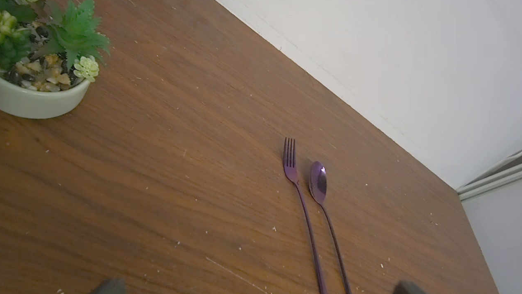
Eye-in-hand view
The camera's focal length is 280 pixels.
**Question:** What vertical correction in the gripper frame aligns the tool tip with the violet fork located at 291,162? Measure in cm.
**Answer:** 16 centimeters down

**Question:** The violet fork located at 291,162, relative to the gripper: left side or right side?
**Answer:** right

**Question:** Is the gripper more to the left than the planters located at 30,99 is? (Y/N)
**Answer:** N

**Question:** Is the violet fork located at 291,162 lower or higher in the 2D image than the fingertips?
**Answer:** higher

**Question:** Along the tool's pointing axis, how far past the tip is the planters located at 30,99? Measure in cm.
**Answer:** 14 centimeters

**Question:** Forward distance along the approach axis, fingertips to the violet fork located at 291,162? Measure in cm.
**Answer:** 30 centimeters

